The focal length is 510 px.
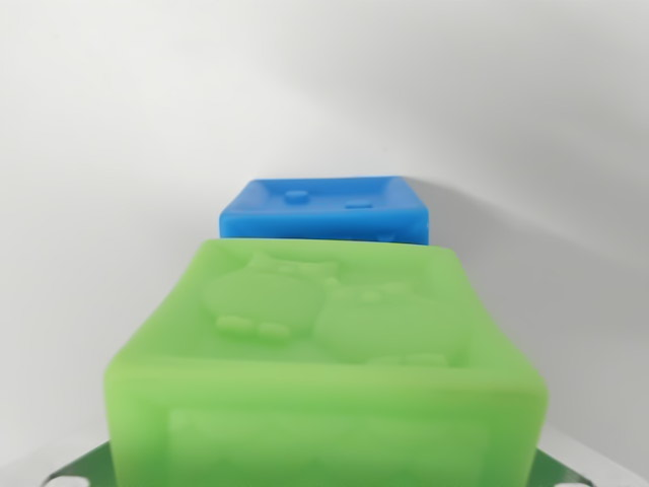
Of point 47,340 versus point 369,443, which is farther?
point 47,340

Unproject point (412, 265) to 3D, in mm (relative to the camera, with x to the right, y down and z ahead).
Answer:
(15, 4, 98)

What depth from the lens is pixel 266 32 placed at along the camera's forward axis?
167mm

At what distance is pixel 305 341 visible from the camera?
76mm

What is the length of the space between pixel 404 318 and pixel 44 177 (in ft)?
0.504

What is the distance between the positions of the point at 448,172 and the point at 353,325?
11.4 cm

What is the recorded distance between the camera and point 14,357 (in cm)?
19.8

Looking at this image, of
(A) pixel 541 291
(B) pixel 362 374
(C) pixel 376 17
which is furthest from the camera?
(A) pixel 541 291

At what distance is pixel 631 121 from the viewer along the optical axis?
174mm

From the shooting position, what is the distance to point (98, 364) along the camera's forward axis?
199mm

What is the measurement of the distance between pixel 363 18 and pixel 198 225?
0.294 feet

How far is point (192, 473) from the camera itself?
7.2 centimetres

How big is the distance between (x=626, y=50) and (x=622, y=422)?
141 mm

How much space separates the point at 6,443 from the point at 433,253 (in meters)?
0.202

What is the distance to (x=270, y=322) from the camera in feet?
0.254

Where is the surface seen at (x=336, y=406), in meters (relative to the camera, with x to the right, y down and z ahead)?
(0.000, 0.021, 0.067)

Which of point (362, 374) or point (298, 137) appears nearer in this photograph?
point (362, 374)

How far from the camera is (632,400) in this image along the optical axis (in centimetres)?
20.3

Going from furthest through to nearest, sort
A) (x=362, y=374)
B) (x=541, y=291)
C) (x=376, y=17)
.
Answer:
(x=541, y=291), (x=376, y=17), (x=362, y=374)

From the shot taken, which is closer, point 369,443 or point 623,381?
point 369,443

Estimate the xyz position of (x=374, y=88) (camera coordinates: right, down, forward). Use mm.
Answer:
(14, -52, 171)

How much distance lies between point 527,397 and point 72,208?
0.168 metres

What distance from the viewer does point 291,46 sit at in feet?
0.550
